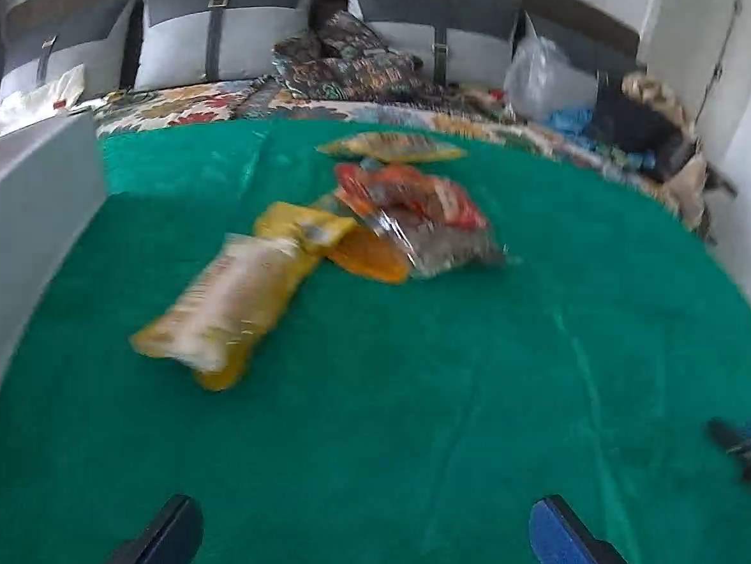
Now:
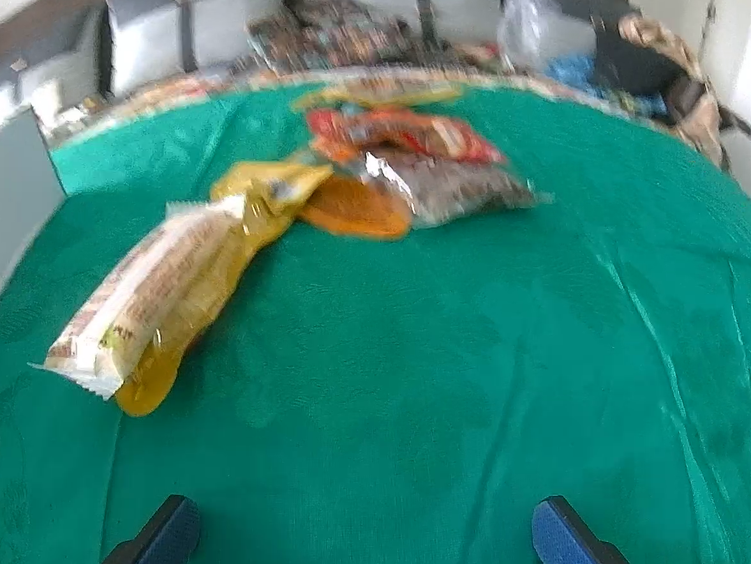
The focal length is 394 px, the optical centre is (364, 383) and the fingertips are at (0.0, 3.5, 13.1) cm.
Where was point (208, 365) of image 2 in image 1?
[260, 363]
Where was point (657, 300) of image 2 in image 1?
[594, 346]
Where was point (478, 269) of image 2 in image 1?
[455, 314]
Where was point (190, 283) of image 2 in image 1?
[258, 302]
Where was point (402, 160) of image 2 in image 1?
[409, 221]
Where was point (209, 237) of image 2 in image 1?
[271, 269]
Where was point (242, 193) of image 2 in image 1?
[289, 236]
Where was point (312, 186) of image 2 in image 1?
[339, 234]
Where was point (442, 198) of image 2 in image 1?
[435, 256]
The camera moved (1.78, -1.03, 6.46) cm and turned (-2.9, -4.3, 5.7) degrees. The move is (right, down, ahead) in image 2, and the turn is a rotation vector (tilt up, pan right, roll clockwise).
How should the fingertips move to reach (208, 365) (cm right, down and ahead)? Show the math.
Match in image 1: (260, 363)
Lens distortion: small
With the camera's turn undone = (260, 363) rotated by (2.9, 4.3, -5.7) degrees = (288, 352)
Disparity in x = 288 − 208 = 80 px
Pixels from centre = 288 − 364 = -76 px
Depth = (focal length × move right − pixels from centre × move ahead) / disparity = (394 × 1.78 − (-76) × 6.46) / 80 = (701.32 − (-490.96)) / 80 = 1192.28 / 80 = 14.9 cm
Right of the camera ≈ -6.2 cm
Down from the camera ≈ -0.7 cm
From the fingertips = (right, down, depth) − fingertips = (-6.2, -0.7, 14.9) − (0.0, 3.5, 13.1) = (-6.2, -4.2, 1.8) cm
Between the fingers? no
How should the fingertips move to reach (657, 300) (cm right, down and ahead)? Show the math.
Match in image 1: (594, 346)
Lens distortion: too large to triangulate
Depth by eye ≈ 17.3 cm
Right of the camera ≈ 16.6 cm
Down from the camera ≈ -4.7 cm
From the fingertips = (right, down, depth) − fingertips = (16.6, -4.7, 17.3) − (0.0, 3.5, 13.1) = (16.6, -8.2, 4.2) cm
Between the fingers? no
